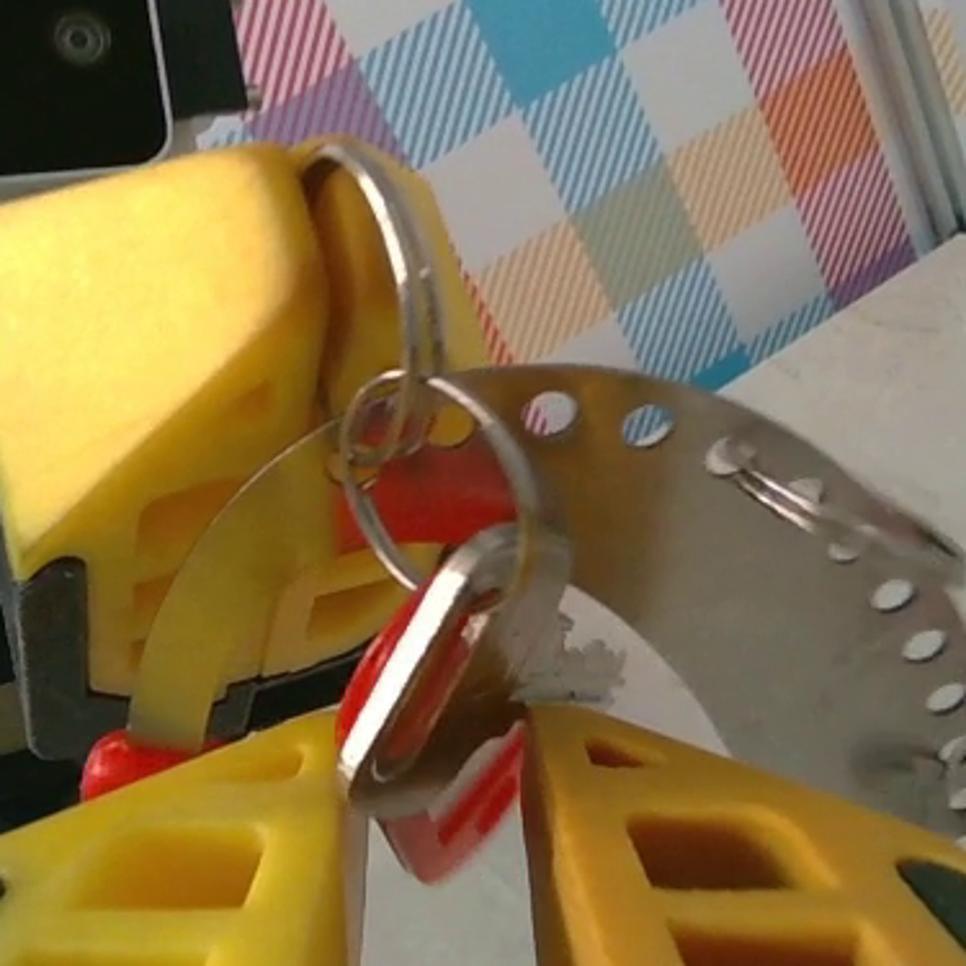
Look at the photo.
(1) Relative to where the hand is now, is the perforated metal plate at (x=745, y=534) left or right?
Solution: My answer: right.
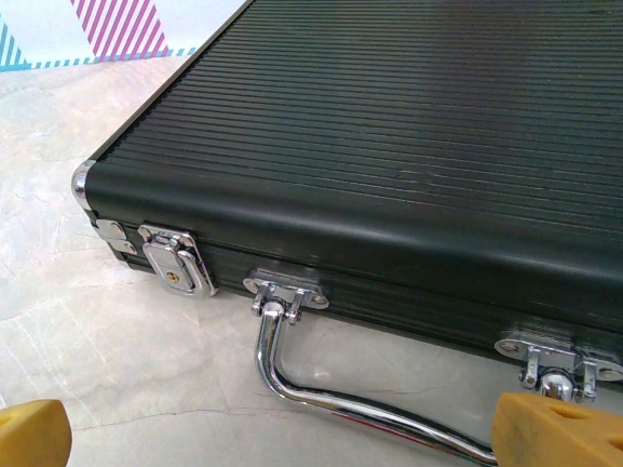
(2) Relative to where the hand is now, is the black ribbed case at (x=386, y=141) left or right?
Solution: My answer: right.
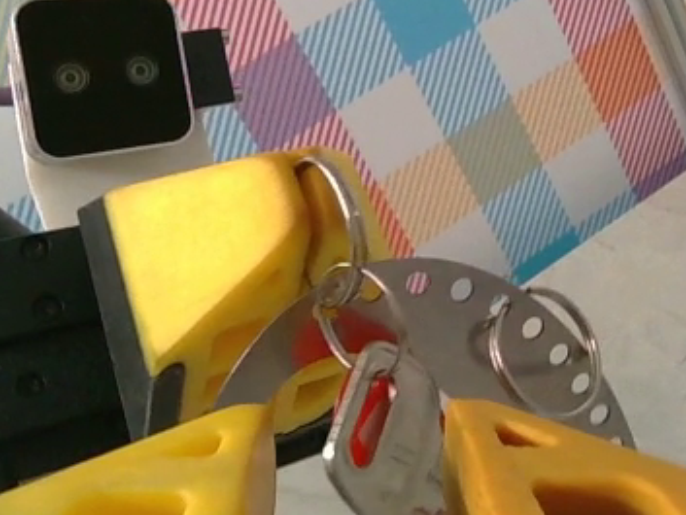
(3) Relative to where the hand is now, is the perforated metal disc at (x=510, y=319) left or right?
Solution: My answer: right.
